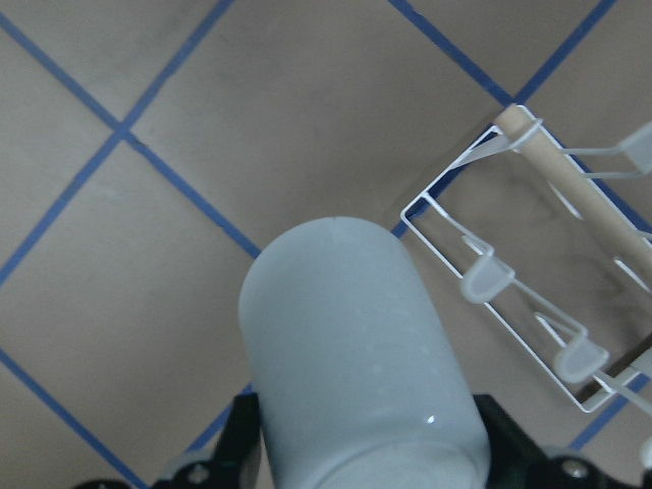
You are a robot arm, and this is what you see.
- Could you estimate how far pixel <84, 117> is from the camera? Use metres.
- 0.406 metres
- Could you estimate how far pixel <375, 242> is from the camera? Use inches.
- 6.3 inches
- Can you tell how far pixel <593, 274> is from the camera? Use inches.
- 15.1 inches
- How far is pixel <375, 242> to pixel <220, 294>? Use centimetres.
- 27.8 centimetres
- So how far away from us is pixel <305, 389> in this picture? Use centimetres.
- 12.7 centimetres
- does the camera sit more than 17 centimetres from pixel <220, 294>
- Yes
